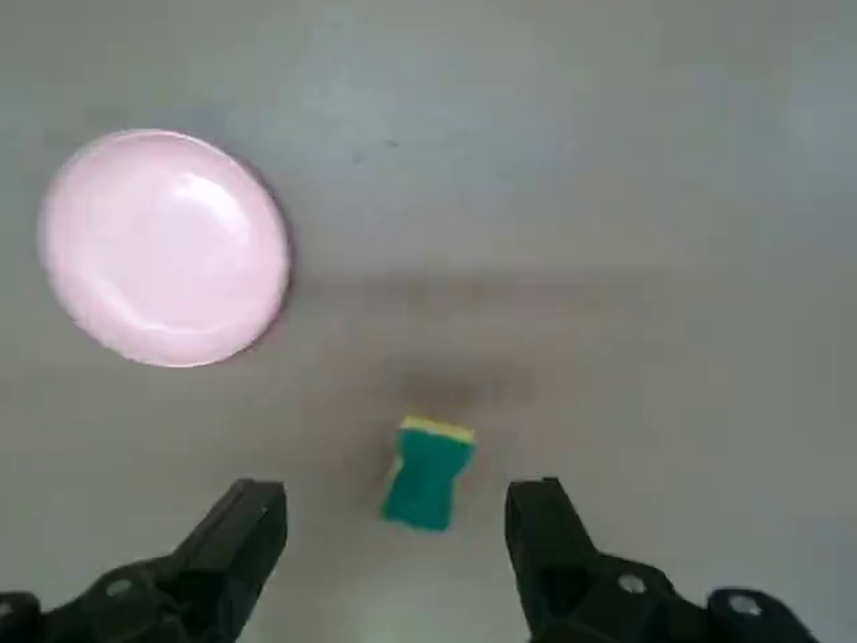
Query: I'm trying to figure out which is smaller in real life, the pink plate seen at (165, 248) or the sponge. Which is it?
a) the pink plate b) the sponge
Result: b)
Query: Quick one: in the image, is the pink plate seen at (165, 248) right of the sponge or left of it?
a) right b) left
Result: b)
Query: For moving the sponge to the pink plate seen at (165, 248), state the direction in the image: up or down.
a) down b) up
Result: b)
